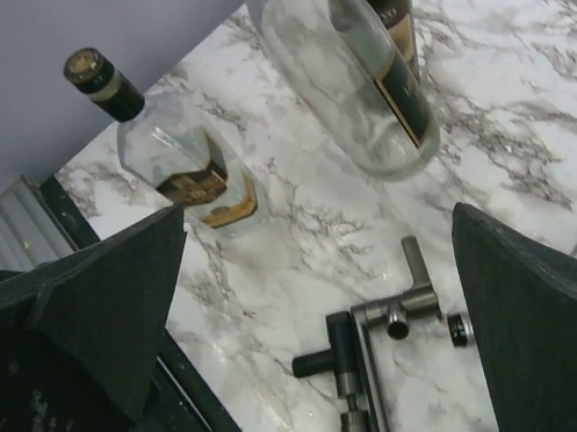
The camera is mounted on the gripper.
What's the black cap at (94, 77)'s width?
~2.6 cm
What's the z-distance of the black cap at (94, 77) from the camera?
~30.5 cm
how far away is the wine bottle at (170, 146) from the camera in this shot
~36.3 cm
